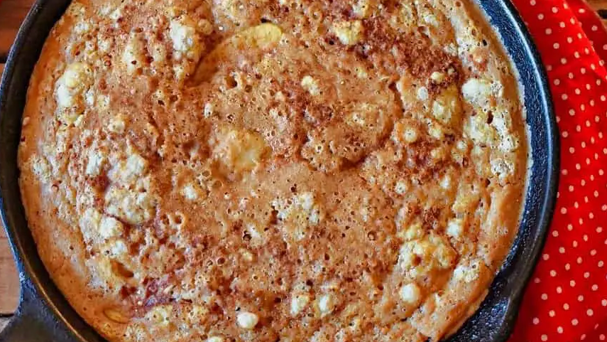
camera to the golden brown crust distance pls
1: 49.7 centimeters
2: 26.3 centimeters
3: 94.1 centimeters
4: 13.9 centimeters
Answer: 1
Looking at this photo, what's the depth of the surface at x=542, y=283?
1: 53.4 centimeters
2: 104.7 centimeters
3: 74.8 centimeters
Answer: 1
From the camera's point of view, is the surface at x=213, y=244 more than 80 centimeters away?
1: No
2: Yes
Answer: 1
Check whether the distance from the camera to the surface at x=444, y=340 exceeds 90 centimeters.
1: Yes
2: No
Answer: 2
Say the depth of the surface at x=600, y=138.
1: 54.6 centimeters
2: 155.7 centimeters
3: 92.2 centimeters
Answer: 1
